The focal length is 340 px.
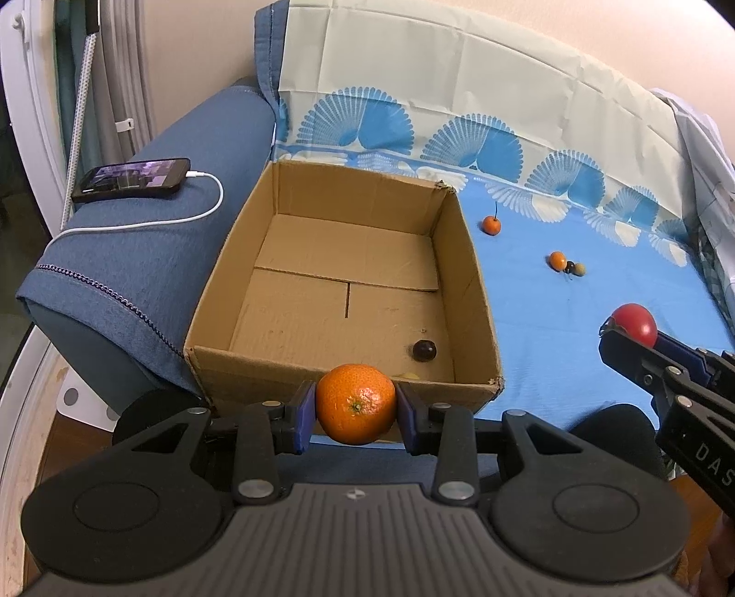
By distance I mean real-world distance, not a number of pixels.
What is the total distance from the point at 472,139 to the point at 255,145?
502 mm

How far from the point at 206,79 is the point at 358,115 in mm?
517

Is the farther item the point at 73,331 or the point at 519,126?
the point at 519,126

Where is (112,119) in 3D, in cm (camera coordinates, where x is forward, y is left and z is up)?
(59.0, 61.4, 46.9)

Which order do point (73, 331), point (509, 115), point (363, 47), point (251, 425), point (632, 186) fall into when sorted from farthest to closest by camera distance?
1. point (632, 186)
2. point (509, 115)
3. point (363, 47)
4. point (73, 331)
5. point (251, 425)

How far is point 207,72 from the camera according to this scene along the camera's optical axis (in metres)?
0.76

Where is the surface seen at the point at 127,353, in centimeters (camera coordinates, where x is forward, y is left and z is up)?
(25.4, 20.8, -4.2)

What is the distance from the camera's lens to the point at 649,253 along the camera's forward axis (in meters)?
0.73

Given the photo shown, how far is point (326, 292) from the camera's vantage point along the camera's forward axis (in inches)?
17.98

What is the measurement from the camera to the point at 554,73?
0.59 m

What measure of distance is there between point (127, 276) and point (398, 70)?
0.69 metres

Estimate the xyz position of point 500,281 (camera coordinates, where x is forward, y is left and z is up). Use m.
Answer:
(0.558, -0.246, 0.044)

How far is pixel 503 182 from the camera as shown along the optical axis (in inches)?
30.95

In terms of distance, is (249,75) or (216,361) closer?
(216,361)

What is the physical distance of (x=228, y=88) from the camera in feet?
2.17

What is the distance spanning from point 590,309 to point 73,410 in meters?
1.26

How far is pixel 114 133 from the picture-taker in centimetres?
61.9

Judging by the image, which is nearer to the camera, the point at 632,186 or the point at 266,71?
the point at 266,71

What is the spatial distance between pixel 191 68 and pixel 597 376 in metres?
1.24

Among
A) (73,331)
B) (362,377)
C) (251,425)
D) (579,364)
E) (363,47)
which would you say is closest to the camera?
(251,425)

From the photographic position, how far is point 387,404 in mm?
130

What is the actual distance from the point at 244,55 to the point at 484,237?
81.3 centimetres

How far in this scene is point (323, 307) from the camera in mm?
439
